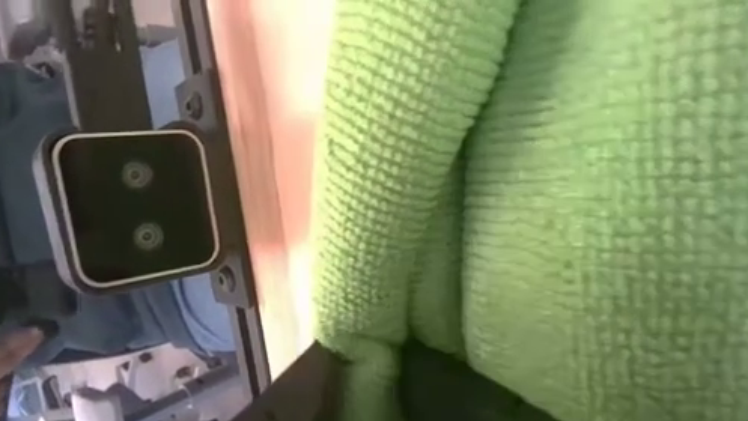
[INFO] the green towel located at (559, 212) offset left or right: 1 inch right
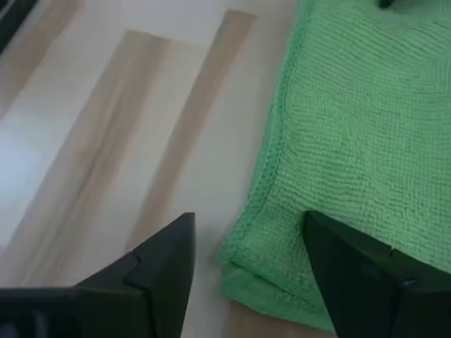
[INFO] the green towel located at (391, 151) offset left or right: 2 inches right
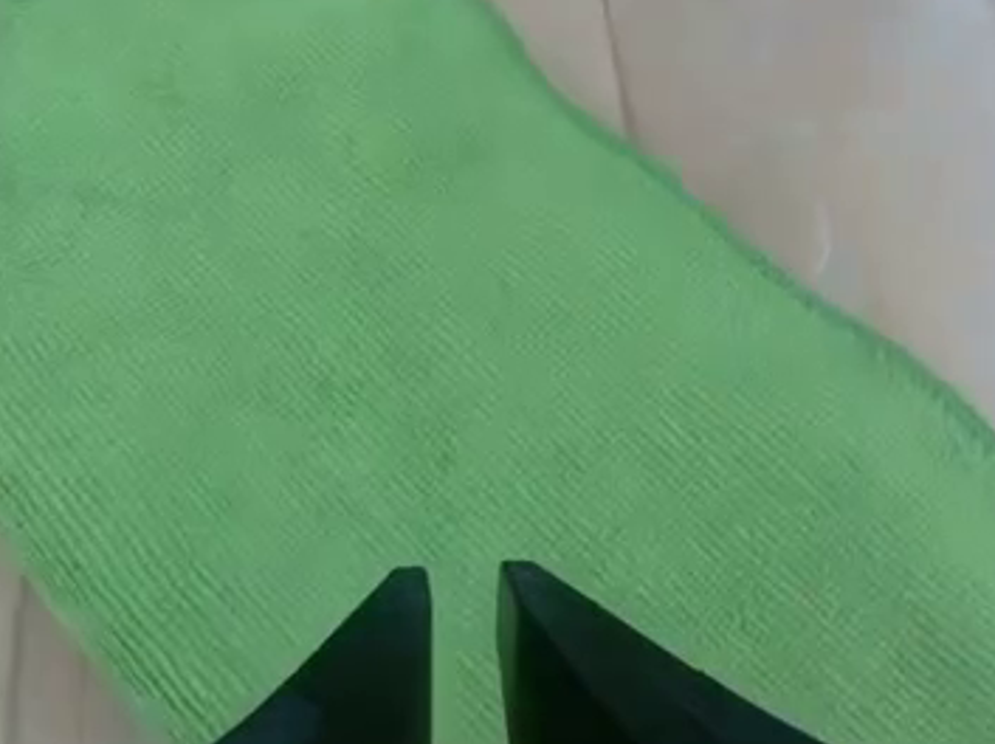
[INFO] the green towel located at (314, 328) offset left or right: 1 inch left
